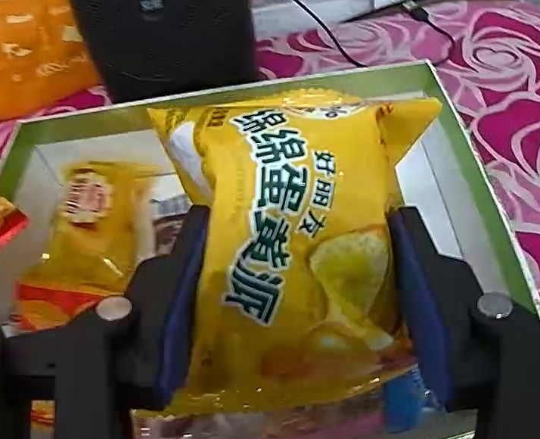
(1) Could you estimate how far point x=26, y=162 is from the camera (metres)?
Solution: About 0.292 m.
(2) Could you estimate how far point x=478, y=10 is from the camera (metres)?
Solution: About 0.391 m.
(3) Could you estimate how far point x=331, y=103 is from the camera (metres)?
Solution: About 0.116 m.
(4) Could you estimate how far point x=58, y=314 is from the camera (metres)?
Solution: About 0.234 m.
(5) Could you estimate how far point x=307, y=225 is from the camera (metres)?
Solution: About 0.096 m.
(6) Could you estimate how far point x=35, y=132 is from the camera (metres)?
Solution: About 0.291 m.
